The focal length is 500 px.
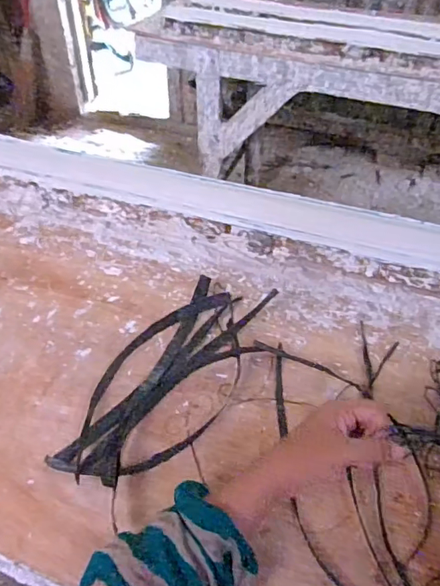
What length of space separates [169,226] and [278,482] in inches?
16.43

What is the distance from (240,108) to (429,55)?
52.6 cm

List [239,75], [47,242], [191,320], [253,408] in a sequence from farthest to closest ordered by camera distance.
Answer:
[239,75] > [47,242] > [191,320] > [253,408]

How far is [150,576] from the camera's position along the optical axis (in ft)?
1.175

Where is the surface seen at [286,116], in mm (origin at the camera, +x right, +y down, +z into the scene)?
(342, -913, 2616)

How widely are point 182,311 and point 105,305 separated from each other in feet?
0.340

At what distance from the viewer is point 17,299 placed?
0.654 m

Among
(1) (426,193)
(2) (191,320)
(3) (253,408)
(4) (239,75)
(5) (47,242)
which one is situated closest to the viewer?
(3) (253,408)

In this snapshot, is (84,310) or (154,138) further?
(154,138)

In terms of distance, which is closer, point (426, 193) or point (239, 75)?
point (239, 75)

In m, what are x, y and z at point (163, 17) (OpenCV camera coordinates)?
(-0.166, -0.810, 1.488)

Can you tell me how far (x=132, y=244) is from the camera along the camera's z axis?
2.440ft

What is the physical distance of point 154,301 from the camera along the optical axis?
0.661m

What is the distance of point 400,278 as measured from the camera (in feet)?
2.259

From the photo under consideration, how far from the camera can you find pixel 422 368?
0.576m

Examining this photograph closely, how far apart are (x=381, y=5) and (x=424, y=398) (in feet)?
6.965

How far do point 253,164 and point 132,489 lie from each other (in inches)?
79.43

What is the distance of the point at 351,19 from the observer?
1.478 m

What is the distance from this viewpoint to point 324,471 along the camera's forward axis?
0.486 meters

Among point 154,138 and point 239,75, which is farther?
point 154,138

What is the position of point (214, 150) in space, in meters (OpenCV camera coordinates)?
(-0.018, -0.460, 1.627)

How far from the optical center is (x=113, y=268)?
0.705m

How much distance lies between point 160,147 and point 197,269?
2.025 meters
